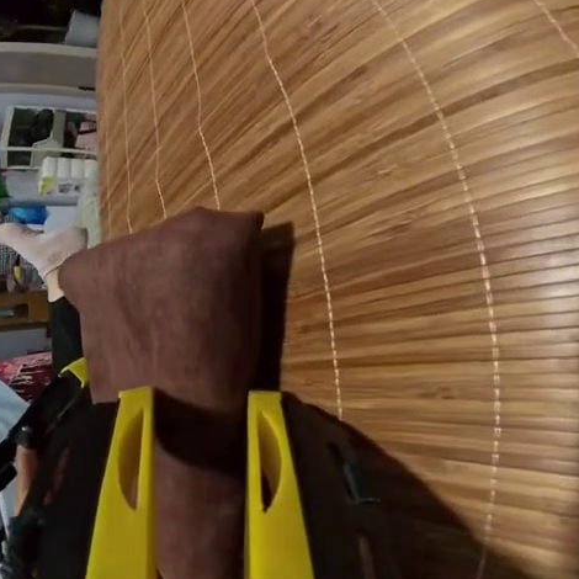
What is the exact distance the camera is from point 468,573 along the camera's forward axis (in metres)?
0.099

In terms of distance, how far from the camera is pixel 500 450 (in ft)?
0.343

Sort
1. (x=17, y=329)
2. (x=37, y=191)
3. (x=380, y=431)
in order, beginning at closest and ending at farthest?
(x=380, y=431) < (x=37, y=191) < (x=17, y=329)

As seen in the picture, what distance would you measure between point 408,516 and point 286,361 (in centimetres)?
10.0

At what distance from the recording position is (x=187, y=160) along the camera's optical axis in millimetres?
276

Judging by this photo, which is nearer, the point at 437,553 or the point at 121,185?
the point at 437,553

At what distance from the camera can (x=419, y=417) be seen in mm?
130

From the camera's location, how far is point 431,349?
13.1cm

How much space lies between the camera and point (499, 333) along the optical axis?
113mm

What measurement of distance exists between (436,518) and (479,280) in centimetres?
9.3

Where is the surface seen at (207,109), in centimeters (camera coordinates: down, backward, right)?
(-14.5, -25.8, -5.5)

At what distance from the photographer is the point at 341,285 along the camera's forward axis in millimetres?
165

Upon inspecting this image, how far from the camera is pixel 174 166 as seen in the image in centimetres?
29.4

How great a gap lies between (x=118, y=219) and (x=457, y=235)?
0.389 metres

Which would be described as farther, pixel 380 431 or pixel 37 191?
pixel 37 191

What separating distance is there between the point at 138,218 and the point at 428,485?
1.157ft

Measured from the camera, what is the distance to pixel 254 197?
0.704ft

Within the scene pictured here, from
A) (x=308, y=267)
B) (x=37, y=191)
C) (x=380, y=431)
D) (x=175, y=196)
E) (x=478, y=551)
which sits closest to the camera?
(x=478, y=551)

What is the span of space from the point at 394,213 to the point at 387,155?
0.026 meters

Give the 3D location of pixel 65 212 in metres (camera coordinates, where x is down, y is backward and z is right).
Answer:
(-0.757, -2.484, -1.757)

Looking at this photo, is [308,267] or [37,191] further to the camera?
[37,191]

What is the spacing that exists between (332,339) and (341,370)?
0.051 ft

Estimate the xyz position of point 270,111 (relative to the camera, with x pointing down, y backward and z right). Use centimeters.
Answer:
(-10.9, -20.5, -0.7)
